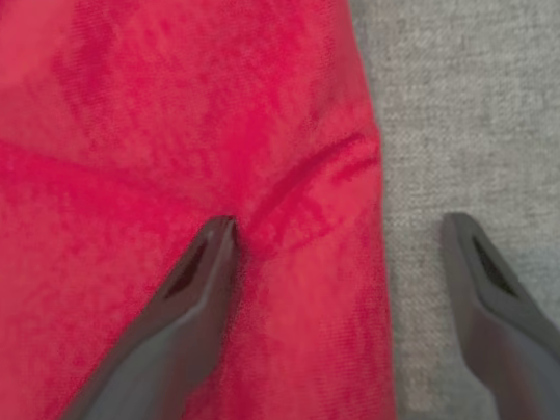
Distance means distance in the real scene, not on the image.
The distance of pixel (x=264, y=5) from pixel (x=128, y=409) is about three inches.
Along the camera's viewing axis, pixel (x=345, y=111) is four inches out.
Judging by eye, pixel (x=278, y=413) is four inches from the camera.
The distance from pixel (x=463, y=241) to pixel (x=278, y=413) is two inches.
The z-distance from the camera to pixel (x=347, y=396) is four inches.
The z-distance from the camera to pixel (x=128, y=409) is three inches.
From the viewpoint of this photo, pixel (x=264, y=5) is four inches away.
